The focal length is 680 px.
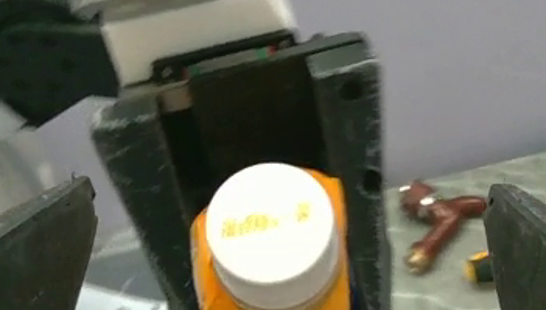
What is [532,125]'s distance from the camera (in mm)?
723

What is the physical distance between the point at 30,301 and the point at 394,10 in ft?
1.86

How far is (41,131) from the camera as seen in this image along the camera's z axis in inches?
30.57

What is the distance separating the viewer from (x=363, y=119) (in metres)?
0.21

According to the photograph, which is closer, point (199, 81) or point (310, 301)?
point (310, 301)

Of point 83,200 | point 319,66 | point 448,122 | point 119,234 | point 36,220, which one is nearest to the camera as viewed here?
point 36,220

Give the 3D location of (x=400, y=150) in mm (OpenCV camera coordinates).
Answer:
(143, -6, 750)

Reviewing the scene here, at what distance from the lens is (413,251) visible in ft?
2.19

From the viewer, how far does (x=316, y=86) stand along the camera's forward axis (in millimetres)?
210

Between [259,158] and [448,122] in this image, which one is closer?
[259,158]

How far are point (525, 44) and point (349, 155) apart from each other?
510 mm

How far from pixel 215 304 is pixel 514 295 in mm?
83

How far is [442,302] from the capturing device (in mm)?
636

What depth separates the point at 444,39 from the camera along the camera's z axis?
0.66 meters

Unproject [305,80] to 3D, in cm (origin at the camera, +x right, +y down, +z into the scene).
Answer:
(1.1, -2.4, 21.5)

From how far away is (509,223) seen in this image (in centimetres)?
12.9

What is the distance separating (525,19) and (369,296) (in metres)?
0.50

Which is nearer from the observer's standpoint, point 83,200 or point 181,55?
point 83,200

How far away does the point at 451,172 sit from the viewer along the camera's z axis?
2.492 ft

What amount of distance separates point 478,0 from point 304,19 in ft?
0.56

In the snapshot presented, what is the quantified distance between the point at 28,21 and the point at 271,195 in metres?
0.17

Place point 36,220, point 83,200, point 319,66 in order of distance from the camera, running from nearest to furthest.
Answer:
point 36,220 < point 83,200 < point 319,66

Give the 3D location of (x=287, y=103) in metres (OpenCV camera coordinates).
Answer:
(0.005, -0.017, 0.217)
